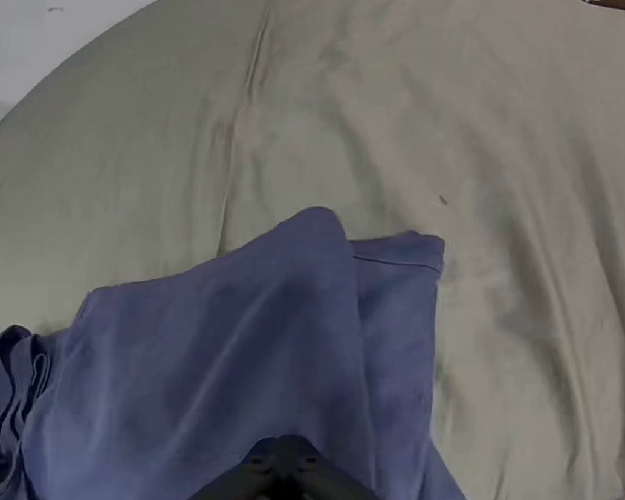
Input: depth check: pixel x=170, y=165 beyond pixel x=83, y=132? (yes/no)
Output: No
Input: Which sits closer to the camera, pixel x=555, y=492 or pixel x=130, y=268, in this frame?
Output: Pixel x=555, y=492
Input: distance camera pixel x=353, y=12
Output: 33.7 cm
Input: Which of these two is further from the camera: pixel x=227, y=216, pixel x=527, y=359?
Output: Pixel x=227, y=216
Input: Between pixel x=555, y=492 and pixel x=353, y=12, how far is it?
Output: 44.3 cm
